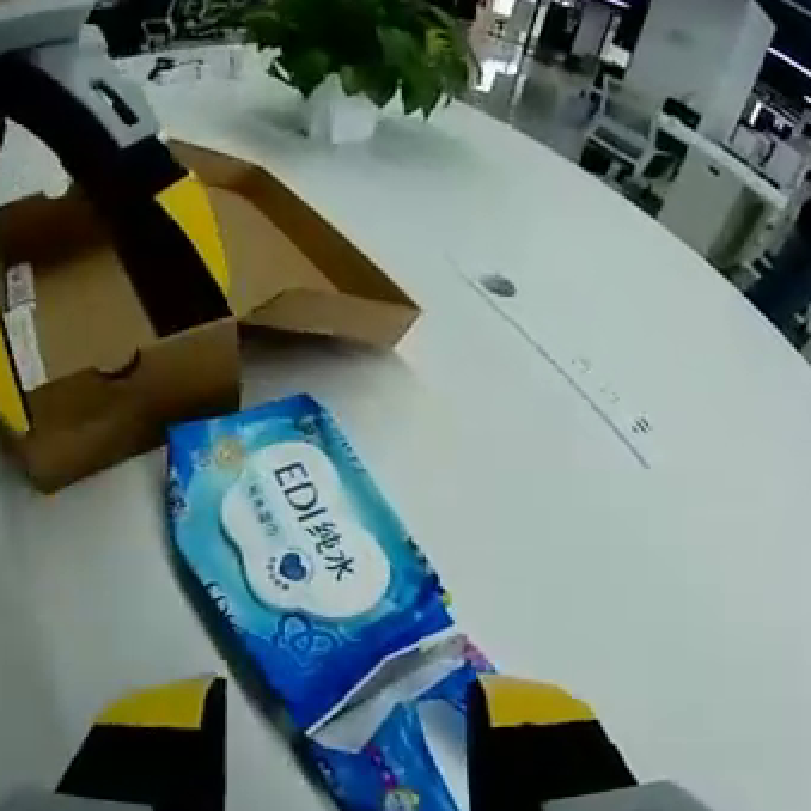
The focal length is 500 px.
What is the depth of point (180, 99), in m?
0.833
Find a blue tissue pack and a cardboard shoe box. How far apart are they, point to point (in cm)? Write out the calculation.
Blue tissue pack: pixel (307, 563), depth ≈ 26.1 cm
Cardboard shoe box: pixel (106, 383), depth ≈ 26.5 cm
Difference across the image ≈ 15.3 cm
Depth difference = 26.5 - 26.1 = 0.4 cm
Distance = sqrt(difference across the image^2 + depth difference^2) = sqrt(15.3^2 + 0.4^2) = 15.3 cm
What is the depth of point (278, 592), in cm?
25.0
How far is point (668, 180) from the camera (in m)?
2.317
